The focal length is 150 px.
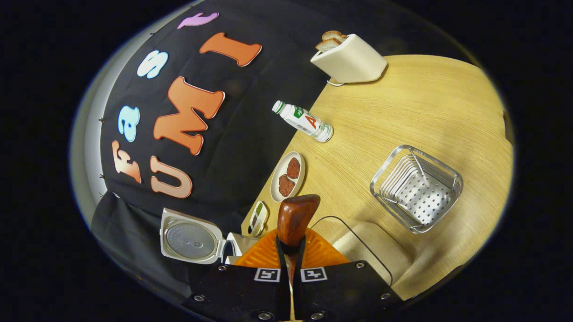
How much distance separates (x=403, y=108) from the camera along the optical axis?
0.224m

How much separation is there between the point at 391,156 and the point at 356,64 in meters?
0.273

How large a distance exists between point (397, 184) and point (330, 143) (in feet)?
0.840

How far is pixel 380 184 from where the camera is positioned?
9.29 inches

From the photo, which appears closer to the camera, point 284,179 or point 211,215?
point 284,179

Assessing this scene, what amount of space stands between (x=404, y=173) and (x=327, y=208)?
206 millimetres

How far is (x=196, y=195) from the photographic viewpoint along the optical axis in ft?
2.582

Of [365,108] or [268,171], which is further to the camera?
[268,171]

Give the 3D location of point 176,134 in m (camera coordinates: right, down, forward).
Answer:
(-0.545, -0.148, 0.580)

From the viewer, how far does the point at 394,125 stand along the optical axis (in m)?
0.240

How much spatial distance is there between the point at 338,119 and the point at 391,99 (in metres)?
0.193

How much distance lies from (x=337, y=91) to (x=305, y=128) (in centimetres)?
26.5

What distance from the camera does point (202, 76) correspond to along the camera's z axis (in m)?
0.489

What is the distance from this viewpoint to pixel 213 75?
50.2cm

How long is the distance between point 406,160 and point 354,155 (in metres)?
0.139

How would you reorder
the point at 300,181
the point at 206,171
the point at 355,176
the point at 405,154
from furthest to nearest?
the point at 206,171 → the point at 300,181 → the point at 355,176 → the point at 405,154

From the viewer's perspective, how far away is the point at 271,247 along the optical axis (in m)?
0.099

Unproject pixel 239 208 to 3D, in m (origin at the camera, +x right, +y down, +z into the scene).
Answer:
(-0.331, 0.381, 0.961)

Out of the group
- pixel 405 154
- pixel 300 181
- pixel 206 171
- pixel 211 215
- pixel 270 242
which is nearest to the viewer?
pixel 270 242

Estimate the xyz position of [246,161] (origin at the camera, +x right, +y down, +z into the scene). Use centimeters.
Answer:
(-20.8, 0.3, 76.4)

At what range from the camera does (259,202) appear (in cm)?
69.9

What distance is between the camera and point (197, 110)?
562 millimetres

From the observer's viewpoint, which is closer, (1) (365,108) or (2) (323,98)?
(1) (365,108)
